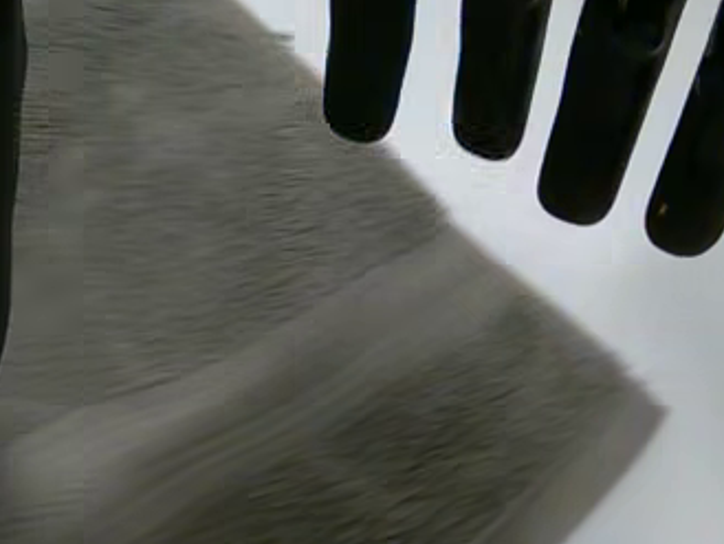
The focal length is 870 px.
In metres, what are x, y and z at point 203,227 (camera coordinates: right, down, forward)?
(-0.051, -0.014, 0.285)

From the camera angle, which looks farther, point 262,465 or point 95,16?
point 95,16

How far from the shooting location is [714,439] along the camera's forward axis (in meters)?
0.299

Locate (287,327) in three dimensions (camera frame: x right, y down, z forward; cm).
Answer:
(-2.3, 1.7, 26.8)

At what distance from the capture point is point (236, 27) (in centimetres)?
36.8

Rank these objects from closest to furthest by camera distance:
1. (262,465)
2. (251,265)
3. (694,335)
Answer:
(262,465) → (251,265) → (694,335)

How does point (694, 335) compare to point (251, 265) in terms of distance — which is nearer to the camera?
point (251, 265)

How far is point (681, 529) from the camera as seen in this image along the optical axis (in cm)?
26.5

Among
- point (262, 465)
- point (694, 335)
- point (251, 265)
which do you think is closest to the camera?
point (262, 465)

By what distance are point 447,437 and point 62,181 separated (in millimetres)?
145

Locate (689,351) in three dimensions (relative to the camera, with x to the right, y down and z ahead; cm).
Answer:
(12.4, 3.0, 32.6)

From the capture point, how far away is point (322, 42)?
38.3 cm

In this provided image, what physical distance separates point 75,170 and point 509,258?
0.156 m

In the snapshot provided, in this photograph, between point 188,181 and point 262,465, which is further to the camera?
point 188,181

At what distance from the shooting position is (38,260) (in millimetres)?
253

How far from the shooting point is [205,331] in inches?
10.08

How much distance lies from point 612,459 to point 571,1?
1.020 feet

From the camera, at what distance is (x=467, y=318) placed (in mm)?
298

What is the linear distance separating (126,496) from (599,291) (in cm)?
19.8

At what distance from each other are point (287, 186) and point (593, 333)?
122 millimetres

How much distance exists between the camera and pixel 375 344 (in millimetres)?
275

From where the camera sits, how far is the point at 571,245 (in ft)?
1.134

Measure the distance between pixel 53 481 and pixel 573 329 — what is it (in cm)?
18.7
